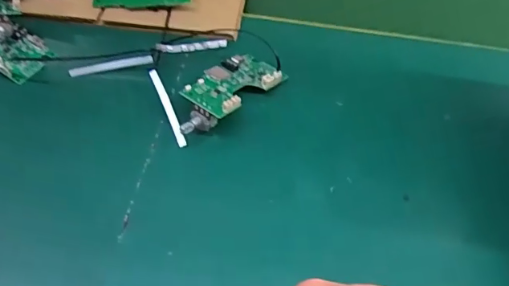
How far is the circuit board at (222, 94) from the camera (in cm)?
34.3
